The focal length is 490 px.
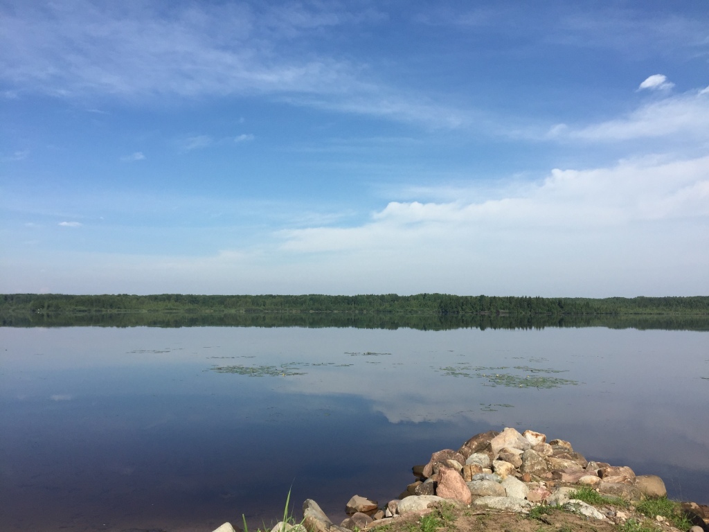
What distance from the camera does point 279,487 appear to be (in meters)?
8.39

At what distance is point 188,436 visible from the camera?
11.1 meters

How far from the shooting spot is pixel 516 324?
58.9 metres

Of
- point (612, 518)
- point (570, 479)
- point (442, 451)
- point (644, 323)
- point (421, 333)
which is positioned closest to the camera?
point (612, 518)

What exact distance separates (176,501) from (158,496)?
1.20 feet

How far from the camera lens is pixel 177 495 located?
7859mm

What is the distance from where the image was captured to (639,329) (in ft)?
166

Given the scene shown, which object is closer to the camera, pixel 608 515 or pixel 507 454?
pixel 608 515

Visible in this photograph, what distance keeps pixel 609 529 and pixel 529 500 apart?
4.43ft

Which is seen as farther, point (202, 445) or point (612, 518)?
point (202, 445)

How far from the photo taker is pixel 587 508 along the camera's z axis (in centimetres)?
603

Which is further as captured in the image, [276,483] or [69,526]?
[276,483]

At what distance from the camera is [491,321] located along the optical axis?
68.8 m

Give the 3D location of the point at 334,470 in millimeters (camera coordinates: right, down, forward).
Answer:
(-385, 3846, 9320)

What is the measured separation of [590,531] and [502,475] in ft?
8.52

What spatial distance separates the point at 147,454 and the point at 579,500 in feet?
25.6

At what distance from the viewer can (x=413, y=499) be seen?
6672mm

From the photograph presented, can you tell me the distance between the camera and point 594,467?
26.7ft

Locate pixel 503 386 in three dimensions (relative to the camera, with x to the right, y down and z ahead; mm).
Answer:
(5223, 4224, 17375)

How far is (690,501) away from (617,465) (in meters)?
2.52

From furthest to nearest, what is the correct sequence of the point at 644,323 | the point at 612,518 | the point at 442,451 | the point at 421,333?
the point at 644,323 > the point at 421,333 > the point at 442,451 > the point at 612,518

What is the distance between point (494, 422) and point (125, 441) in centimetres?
874

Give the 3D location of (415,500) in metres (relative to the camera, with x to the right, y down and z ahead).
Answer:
(0.81, 3.13, 6.60)
